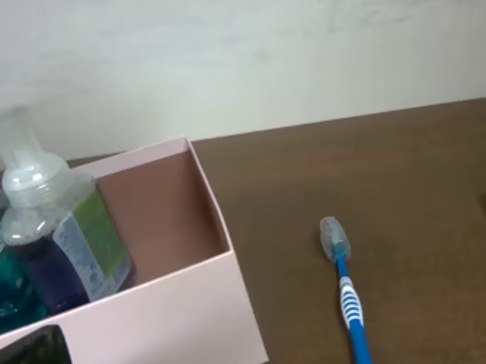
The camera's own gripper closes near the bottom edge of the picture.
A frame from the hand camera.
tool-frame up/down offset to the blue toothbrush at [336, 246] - 0.129 m down.
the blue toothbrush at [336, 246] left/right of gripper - Right.
